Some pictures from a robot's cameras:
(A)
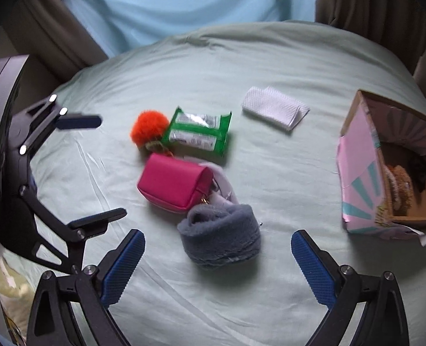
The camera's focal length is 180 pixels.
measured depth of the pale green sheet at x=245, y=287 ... 17.7 centimeters
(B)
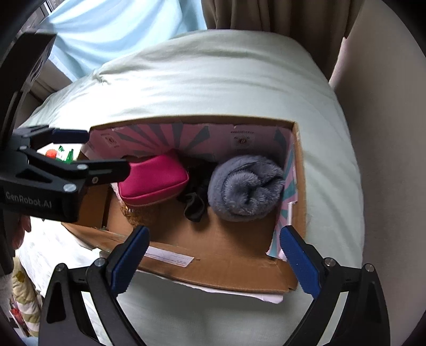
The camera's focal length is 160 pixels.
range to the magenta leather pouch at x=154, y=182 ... 18.2 centimeters
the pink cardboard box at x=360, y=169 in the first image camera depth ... 15.2 centimeters
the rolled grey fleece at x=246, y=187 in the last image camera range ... 14.7 centimeters
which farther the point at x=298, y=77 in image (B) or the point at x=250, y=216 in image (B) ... The point at x=298, y=77 in image (B)
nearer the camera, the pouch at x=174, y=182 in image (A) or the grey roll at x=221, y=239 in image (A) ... The grey roll
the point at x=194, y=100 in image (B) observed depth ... 29.2 centimeters
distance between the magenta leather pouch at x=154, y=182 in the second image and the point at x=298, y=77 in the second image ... 35.3 centimeters
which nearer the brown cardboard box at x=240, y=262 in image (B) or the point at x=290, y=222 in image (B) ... The point at x=290, y=222 in image (B)
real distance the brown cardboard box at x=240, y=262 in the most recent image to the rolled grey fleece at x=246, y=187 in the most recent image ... 8.5 centimeters
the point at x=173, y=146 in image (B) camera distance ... 21.5 centimeters
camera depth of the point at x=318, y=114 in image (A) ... 25.2 centimeters
